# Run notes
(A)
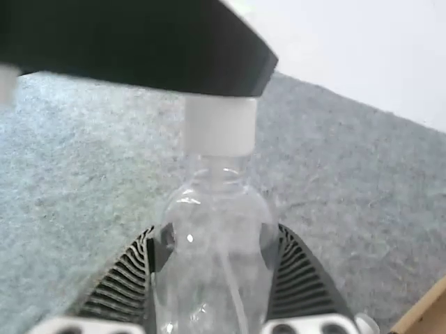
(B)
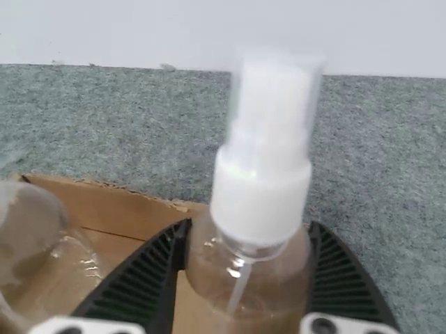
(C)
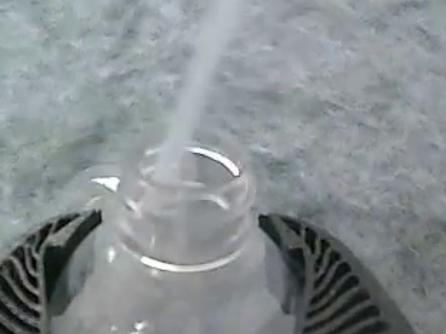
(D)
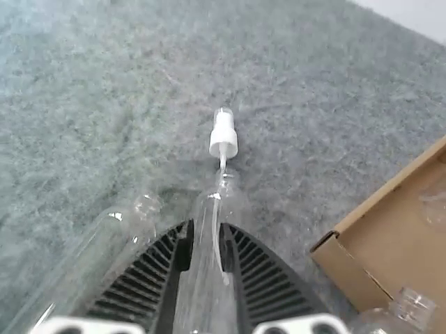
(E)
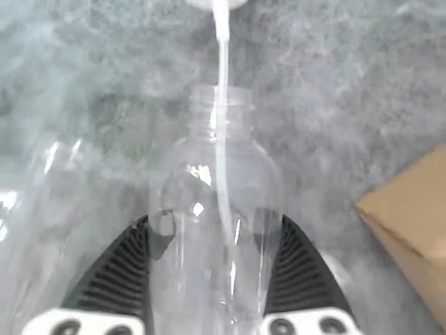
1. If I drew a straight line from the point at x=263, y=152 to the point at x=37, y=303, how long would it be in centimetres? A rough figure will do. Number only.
13
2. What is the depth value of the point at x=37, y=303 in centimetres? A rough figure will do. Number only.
15
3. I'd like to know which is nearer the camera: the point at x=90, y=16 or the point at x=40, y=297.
point at x=90, y=16
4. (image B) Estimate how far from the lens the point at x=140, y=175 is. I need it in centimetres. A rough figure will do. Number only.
23
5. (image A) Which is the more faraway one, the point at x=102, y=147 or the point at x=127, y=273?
point at x=102, y=147
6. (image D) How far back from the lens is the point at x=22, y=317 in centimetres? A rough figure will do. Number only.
19
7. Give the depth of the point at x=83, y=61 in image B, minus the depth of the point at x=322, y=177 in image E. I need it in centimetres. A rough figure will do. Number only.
15
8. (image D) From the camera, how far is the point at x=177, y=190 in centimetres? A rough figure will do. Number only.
24
